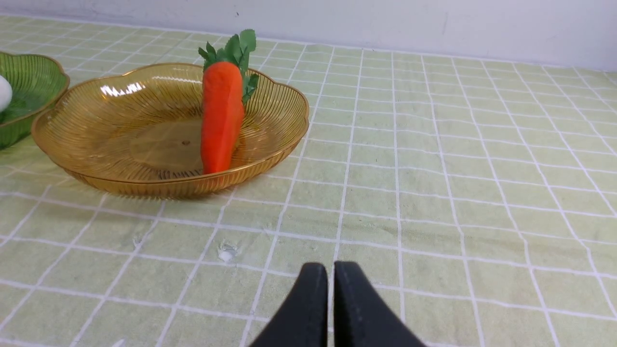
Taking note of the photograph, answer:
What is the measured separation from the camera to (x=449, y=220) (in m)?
0.37

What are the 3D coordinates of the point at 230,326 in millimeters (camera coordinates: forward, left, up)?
(275, 55, -91)

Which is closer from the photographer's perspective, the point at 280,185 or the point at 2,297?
the point at 2,297

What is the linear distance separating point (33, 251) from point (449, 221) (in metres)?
0.32

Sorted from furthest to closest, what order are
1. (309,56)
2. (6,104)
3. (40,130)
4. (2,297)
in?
1. (309,56)
2. (6,104)
3. (40,130)
4. (2,297)

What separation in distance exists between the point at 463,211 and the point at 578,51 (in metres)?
0.50

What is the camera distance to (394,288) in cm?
30.7

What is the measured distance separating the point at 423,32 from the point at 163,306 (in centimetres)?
61.9

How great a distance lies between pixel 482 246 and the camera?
1.143 ft

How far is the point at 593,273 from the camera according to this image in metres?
0.33

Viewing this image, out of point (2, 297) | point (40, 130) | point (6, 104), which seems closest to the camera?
point (2, 297)

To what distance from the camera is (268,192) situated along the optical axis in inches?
15.45

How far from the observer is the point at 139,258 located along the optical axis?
0.32m

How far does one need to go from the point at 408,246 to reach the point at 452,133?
0.21 metres

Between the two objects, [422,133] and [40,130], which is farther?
[422,133]

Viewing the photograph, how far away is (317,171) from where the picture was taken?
425 millimetres

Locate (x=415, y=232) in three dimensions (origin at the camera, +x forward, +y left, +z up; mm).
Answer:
(358, -80, -42)

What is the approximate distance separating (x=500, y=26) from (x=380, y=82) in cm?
24.3

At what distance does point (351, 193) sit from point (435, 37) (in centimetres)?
44.9

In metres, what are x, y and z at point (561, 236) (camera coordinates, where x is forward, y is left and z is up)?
(0.364, -0.202, -0.046)

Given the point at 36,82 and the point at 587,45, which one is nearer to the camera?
the point at 36,82

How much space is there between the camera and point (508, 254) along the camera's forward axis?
1.123 ft

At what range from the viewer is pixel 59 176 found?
389 millimetres
